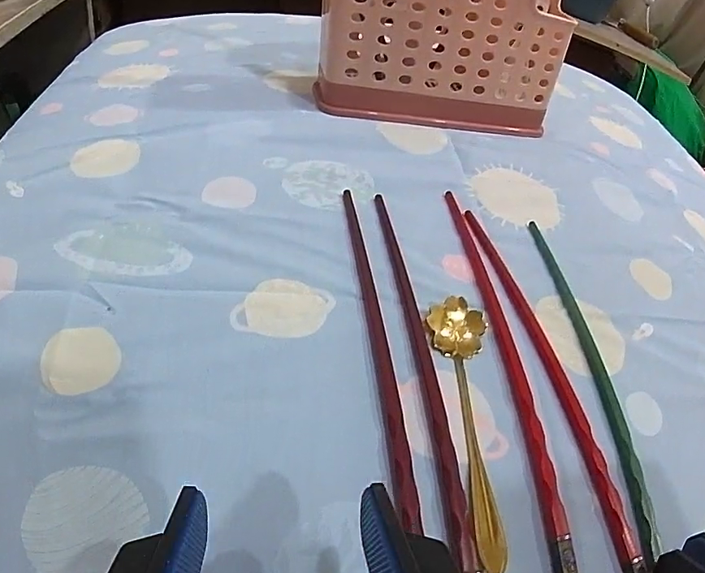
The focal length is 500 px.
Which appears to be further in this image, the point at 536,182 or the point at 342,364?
the point at 536,182

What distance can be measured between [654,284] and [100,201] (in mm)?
330

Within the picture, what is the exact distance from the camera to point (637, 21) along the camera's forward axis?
3.212 ft

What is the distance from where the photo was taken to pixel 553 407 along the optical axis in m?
0.199

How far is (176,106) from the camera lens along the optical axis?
0.332 meters

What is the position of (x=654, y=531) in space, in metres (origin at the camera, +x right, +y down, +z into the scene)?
(0.131, 0.093, 0.163)

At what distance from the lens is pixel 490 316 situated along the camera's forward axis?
229 millimetres

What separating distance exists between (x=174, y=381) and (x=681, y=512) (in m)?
0.227

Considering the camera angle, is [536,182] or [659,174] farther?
[659,174]

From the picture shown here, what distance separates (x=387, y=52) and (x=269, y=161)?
0.388ft

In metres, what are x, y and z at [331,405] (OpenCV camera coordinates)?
(-0.007, 0.044, 0.183)

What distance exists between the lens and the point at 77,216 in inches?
9.32

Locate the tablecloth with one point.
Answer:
(198,344)

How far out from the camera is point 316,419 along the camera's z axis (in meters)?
0.178

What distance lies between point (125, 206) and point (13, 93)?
1.693 feet

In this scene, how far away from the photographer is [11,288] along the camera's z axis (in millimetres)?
197

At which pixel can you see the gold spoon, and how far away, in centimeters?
(458, 326), 21.2 centimeters

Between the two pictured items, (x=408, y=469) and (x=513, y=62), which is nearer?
(x=408, y=469)

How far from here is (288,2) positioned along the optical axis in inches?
29.66
